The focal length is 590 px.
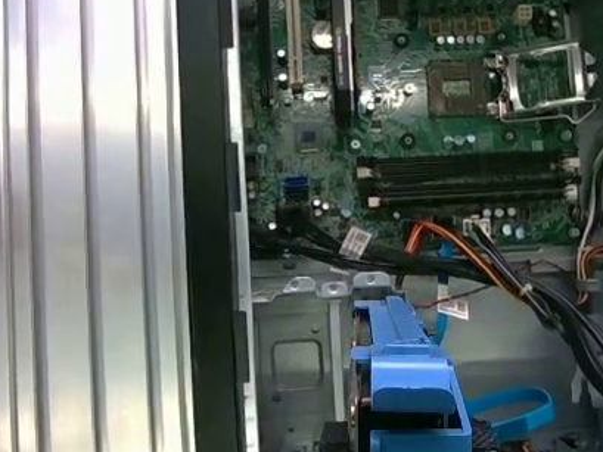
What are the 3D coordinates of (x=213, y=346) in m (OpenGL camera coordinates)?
(-0.038, -0.052, -0.259)

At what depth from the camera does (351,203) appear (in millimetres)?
417

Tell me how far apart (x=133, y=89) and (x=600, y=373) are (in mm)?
371

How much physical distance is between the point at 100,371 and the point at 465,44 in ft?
1.17

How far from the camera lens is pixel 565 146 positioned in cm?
41.3

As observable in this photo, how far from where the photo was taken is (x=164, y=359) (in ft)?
1.42

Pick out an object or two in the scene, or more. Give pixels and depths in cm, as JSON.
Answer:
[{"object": "bay floor", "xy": [295, 367], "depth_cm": 42.7}, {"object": "blue carrier", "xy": [410, 439], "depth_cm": 11.9}]

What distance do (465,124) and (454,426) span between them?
328 millimetres

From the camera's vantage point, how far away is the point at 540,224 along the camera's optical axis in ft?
1.35

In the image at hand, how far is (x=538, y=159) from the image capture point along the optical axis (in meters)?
0.41

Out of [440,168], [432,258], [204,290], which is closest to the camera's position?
[204,290]

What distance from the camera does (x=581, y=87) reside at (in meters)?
0.39

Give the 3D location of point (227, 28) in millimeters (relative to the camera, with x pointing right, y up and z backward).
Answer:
(-33, 91, -274)

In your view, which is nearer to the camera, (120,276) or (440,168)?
(440,168)

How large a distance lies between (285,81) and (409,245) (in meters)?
0.15

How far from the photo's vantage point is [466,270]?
1.183ft

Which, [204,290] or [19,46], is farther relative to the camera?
[19,46]

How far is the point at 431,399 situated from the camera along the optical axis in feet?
0.40
